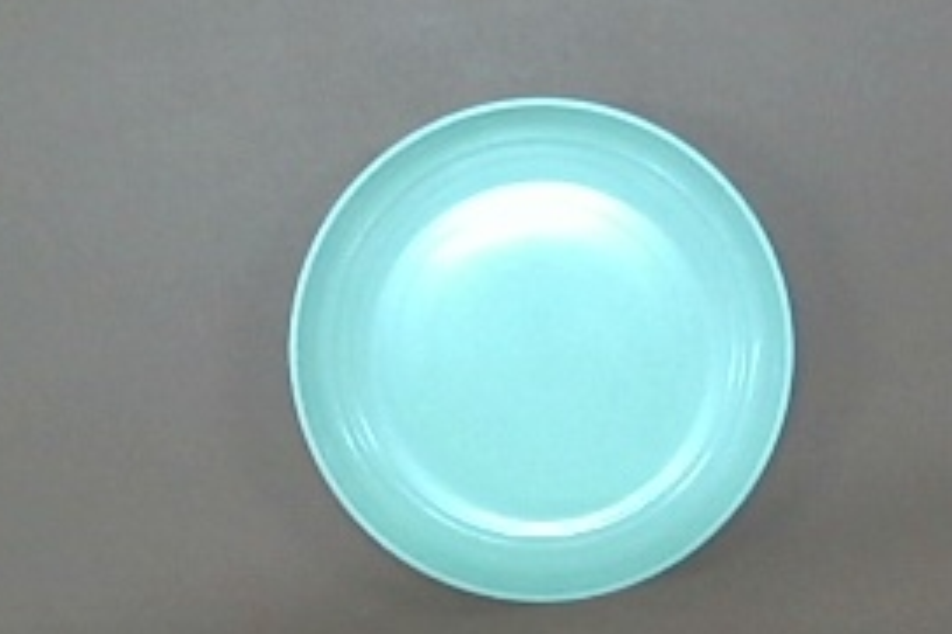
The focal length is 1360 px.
1. Quick one: is the green plate under 10 centimetres wide? Answer yes or no.
No.
